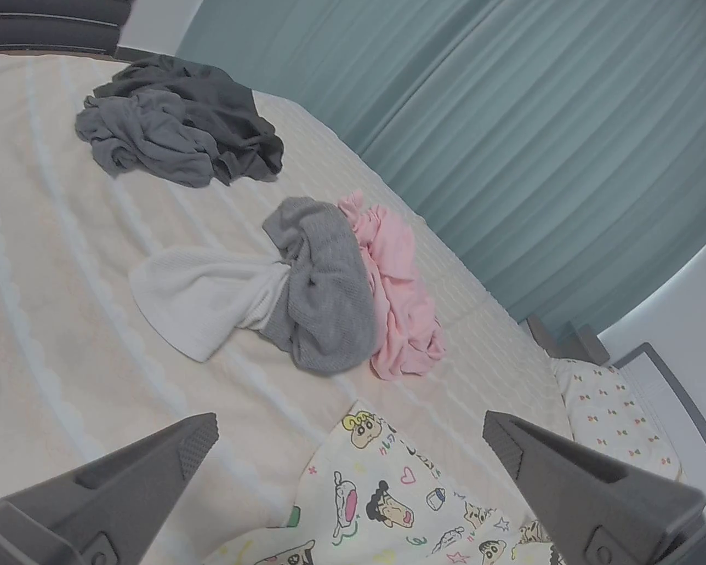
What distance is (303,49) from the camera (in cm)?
130.6

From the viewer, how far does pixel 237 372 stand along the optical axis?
0.250m

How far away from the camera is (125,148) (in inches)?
10.79

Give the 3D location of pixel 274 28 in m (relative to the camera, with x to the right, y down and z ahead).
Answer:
(-0.461, -1.509, 1.296)

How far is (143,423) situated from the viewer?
0.168 m

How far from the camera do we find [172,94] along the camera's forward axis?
1.027ft

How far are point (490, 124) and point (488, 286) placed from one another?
0.842 m

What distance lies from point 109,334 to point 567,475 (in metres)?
0.285

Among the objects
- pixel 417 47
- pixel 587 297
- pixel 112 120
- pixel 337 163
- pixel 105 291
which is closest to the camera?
pixel 105 291

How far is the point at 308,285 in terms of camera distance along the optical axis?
11.45 inches

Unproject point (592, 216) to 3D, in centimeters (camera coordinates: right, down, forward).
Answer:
(121.2, -32.7, 115.6)

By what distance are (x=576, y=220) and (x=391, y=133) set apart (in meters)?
1.050

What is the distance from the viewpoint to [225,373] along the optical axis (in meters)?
0.240

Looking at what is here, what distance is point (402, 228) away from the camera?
38.8 centimetres

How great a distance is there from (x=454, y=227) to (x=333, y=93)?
974mm

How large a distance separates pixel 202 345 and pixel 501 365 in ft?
2.410

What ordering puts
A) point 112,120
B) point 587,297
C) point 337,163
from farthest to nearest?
point 587,297 → point 337,163 → point 112,120

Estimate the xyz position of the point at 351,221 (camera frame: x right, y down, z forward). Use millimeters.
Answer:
(-2, -75, 340)

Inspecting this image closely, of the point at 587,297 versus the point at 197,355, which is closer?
the point at 197,355

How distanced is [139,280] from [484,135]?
1470mm

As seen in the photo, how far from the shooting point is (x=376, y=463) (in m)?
0.270

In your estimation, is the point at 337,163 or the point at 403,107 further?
the point at 403,107
